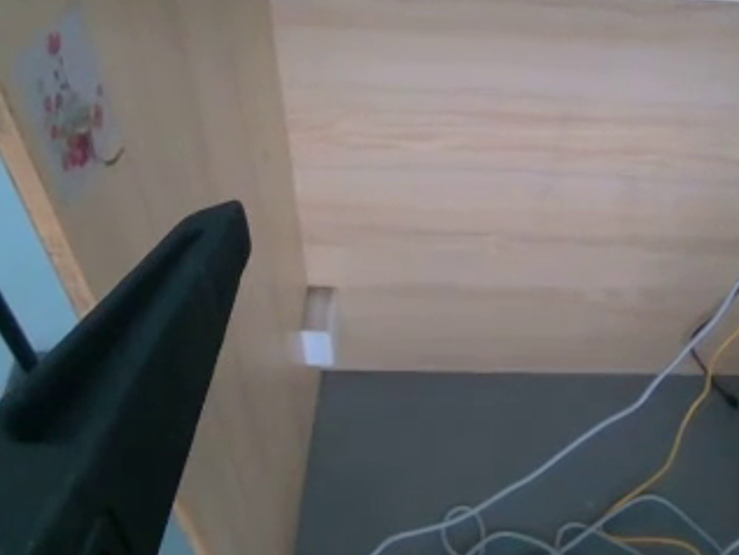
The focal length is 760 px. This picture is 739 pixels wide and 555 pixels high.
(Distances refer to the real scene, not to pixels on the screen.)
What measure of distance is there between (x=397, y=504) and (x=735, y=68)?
2.442 feet

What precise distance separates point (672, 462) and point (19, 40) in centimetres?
109.6

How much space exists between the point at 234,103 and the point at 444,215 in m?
0.407

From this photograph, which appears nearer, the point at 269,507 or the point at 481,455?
the point at 269,507

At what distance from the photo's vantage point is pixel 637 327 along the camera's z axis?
3.923ft

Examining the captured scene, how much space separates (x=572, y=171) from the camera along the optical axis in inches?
38.28

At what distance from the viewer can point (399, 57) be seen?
0.874m

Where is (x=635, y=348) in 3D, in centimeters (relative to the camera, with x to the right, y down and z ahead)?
(42.7, 11.5, 123.3)

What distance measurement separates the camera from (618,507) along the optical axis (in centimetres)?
113.5

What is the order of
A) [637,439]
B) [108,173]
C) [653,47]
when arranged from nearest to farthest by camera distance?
[108,173]
[653,47]
[637,439]

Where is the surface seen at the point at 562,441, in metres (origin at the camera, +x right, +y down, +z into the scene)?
(0.300, 0.254, 1.205)

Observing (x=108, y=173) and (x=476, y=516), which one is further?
(x=476, y=516)

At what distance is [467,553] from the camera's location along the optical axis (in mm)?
1111

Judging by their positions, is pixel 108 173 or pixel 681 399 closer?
pixel 108 173

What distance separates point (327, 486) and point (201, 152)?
70.4 cm

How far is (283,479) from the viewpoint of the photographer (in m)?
1.010

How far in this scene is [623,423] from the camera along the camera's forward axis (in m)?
1.217

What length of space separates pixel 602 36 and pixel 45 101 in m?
0.638

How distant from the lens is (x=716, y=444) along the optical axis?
3.892ft

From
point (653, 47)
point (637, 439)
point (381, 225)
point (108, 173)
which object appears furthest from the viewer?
point (637, 439)

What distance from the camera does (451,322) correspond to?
121.2 centimetres

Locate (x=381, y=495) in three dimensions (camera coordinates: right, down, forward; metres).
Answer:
(0.021, 0.315, 1.169)

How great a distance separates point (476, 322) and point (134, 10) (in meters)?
0.831
